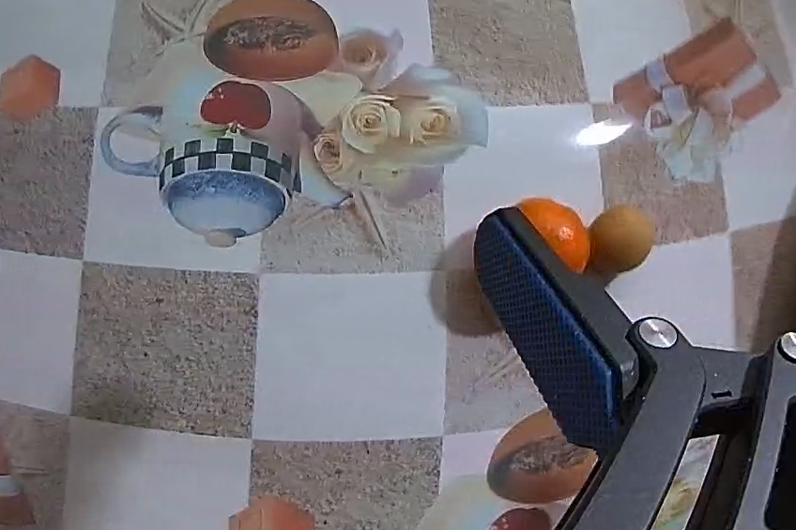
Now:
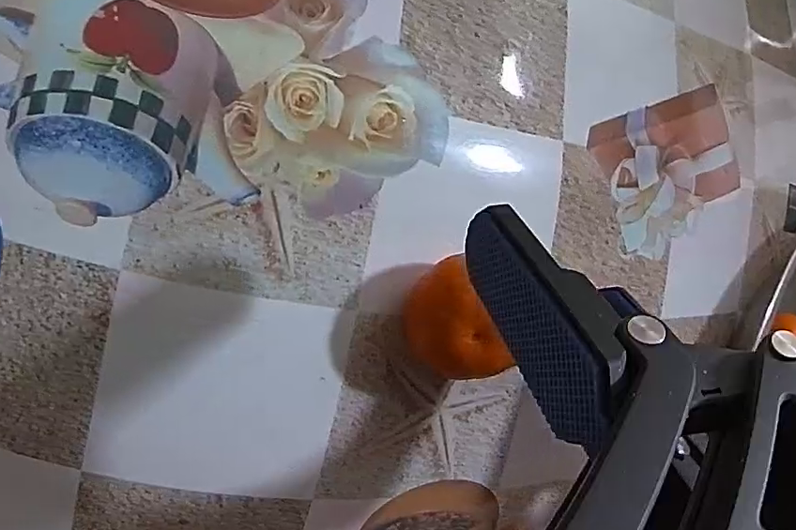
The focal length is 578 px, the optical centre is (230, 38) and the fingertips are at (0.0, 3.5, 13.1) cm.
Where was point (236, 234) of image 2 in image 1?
[339, 229]
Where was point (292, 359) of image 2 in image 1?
[402, 318]
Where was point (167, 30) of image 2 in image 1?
[260, 96]
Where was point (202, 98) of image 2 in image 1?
[295, 137]
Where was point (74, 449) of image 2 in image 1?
[244, 421]
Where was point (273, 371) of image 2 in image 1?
[389, 330]
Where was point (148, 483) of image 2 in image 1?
[306, 441]
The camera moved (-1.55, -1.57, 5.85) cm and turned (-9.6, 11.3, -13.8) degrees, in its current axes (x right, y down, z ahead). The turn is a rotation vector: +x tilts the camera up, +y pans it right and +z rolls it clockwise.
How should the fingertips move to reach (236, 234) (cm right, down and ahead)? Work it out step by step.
Same point in image 1: (339, 229)
Lens distortion: small
Corrected for the turn = (339, 229) rotated by (9.6, -11.3, 13.8) degrees = (188, 131)
Disparity in y = 131 - 234 = -103 px
Pixels from centre = 131 - 38 = 93 px
Depth = (focal length * move down - pixels from centre * move ahead) / disparity = (578 * (-1.57) - 93 * 5.85) / (-103) = (-907.46 - 544.05) / (-103) = -1451.51 / (-103) = 14.1 cm
Right of the camera ≈ 0.1 cm
Down from the camera ≈ 5.0 cm
From the fingertips = (right, down, depth) - fingertips = (0.1, 5.0, 14.1) - (0.0, 3.5, 13.1) = (0.1, 1.5, 1.0) cm
If I closed now, would that point be between the fingertips? maybe
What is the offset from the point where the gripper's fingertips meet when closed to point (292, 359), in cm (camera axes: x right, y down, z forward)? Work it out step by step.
Same point in image 1: (402, 318)
Lens distortion: significant, but it mostly cancels in the depth
Corrected for the turn = (402, 318) rotated by (9.6, -11.3, 13.8) degrees = (224, 218)
Disparity in y = 218 - 359 = -141 px
Pixels from centre = 218 - 38 = 180 px
Depth = (focal length * move down - pixels from centre * move ahead) / disparity = (578 * (-1.57) - 180 * 5.85) / (-141) = (-907.46 - 1053) / (-141) = -1960.46 / (-141) = 13.9 cm
Right of the camera ≈ 1.7 cm
Down from the camera ≈ 8.7 cm
From the fingertips = (right, down, depth) - fingertips = (1.7, 8.7, 13.9) - (0.0, 3.5, 13.1) = (1.7, 5.2, 0.8) cm
If I closed now, would that point be between the fingertips? no
